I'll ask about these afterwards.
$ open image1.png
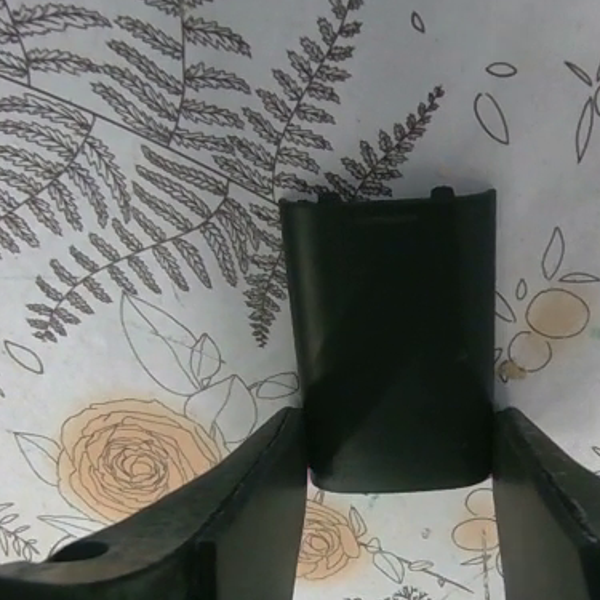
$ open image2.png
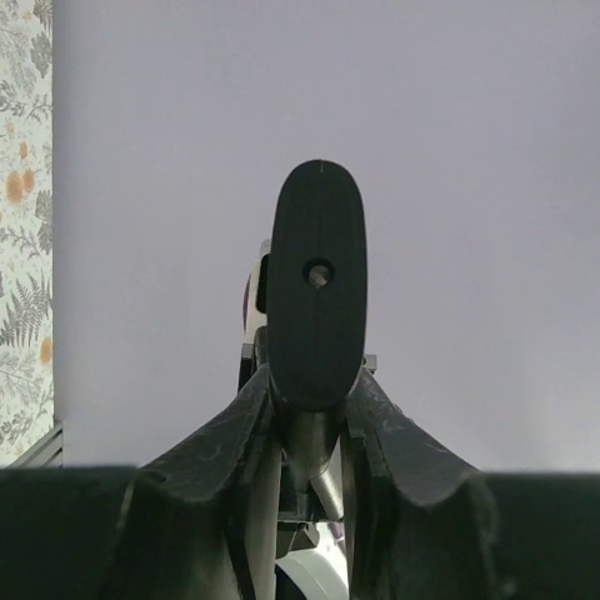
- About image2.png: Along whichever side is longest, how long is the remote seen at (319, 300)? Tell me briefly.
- Probably 4.1 centimetres.
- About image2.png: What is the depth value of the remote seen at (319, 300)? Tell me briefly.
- Estimated at 8.6 centimetres.
